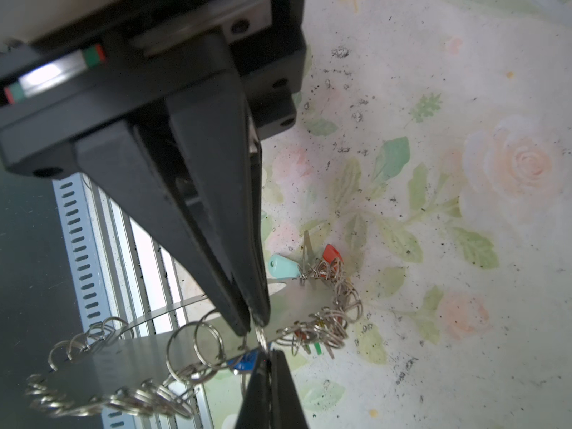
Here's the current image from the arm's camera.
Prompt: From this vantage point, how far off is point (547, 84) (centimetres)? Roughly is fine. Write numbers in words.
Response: twenty-six centimetres

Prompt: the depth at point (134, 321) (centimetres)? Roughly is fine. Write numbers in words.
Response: twenty-six centimetres

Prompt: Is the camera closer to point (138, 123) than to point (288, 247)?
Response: yes

